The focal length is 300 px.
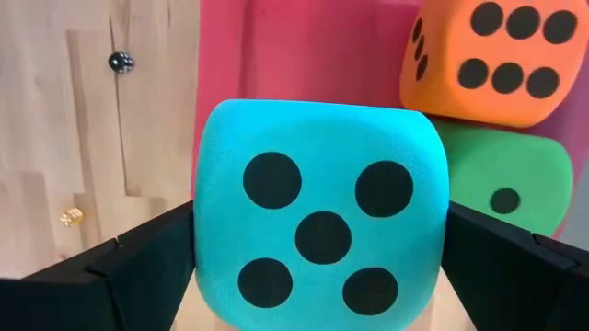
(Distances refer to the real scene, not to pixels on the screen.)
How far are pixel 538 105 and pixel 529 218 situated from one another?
0.223ft

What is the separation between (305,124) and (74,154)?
30.2cm

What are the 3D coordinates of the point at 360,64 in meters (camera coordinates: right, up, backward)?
(0.056, 0.083, -0.249)

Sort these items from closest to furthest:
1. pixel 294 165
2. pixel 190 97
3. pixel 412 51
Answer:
pixel 294 165 < pixel 412 51 < pixel 190 97

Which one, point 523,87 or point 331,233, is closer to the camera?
point 331,233

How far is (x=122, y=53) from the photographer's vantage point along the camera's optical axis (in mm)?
259

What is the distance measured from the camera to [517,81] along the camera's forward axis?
0.17 m

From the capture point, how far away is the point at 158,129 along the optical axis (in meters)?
0.28

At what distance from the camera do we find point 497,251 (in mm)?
74

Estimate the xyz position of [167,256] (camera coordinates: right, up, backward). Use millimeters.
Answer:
(-33, -25, -80)

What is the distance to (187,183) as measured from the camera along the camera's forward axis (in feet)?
0.94

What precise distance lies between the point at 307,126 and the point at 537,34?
159 millimetres

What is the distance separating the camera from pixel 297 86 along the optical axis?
25.9 centimetres

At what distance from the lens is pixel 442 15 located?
17.3 cm

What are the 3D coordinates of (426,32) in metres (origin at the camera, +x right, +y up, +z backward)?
(0.086, 0.085, -0.192)

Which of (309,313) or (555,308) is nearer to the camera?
(555,308)

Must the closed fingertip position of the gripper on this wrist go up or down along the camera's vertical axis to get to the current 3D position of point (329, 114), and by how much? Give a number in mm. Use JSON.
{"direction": "up", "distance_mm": 33}

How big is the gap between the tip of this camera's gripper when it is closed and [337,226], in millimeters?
20

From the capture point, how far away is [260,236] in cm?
8.9

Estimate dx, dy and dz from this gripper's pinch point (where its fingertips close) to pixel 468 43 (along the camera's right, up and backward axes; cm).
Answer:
(8.7, 8.5, -5.6)

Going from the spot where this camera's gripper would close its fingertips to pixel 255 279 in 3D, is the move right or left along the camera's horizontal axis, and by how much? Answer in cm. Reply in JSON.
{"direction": "left", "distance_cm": 2.2}

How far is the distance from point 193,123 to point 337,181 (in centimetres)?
21.9

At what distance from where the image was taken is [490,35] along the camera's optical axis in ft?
0.53

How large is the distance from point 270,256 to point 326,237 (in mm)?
18

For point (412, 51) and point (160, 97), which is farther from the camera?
point (160, 97)

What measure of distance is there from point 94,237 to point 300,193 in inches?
12.35

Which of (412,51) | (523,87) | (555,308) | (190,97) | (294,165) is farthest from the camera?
(190,97)
